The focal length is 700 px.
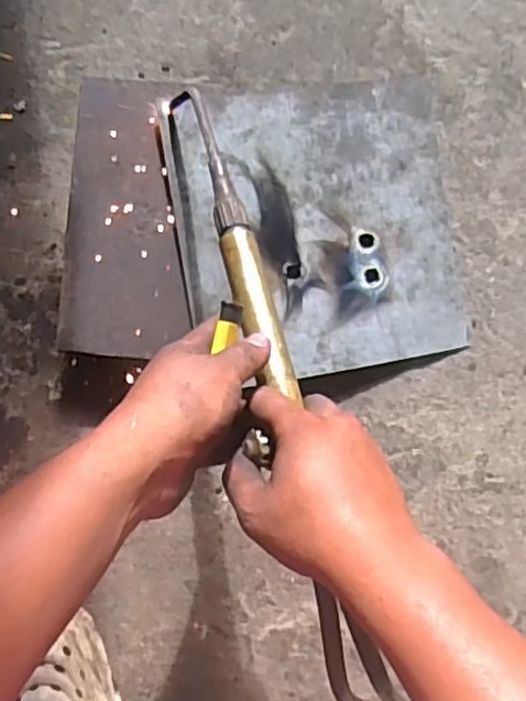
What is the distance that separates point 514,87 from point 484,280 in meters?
0.193

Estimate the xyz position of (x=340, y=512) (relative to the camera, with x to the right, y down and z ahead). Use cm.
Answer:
(4.4, 9.2, 39.2)

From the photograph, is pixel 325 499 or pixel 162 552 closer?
pixel 325 499

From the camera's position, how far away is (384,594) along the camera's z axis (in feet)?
1.203

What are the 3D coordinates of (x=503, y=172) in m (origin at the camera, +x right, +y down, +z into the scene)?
(0.238, -0.176, 0.715)

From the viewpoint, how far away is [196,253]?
2.117 feet

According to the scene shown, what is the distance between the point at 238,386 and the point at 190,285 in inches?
10.08

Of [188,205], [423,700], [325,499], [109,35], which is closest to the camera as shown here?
[423,700]

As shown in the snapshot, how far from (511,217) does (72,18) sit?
1.594 ft

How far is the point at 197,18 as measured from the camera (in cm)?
72.2

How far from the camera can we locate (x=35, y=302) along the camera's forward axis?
0.694 metres

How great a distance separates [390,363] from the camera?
68.7 centimetres

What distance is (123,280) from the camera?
25.37 inches

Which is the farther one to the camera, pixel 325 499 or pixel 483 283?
pixel 483 283

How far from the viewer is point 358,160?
2.262ft

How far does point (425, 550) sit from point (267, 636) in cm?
34.0

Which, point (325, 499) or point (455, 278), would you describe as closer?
point (325, 499)

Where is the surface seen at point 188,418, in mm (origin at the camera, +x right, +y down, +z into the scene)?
(-41, 37, 377)

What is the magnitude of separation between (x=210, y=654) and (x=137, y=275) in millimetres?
375

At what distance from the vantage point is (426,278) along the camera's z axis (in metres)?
0.695

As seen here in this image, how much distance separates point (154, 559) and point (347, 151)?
44.1 centimetres

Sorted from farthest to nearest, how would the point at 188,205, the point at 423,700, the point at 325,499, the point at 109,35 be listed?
1. the point at 109,35
2. the point at 188,205
3. the point at 325,499
4. the point at 423,700

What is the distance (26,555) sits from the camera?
304mm
